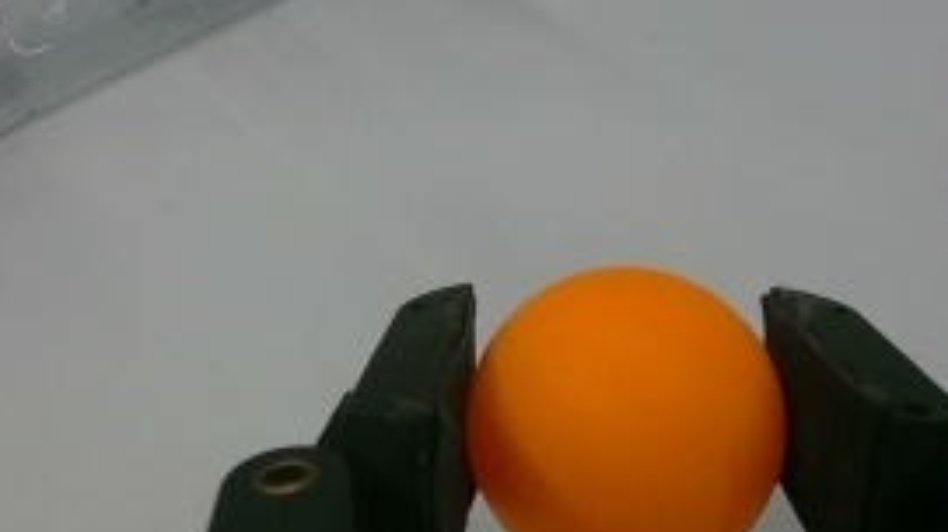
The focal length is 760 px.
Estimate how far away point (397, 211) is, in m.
0.212
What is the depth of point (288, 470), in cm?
6.8
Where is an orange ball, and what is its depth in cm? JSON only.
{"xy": [624, 404], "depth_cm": 7.5}
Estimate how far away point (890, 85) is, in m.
0.240
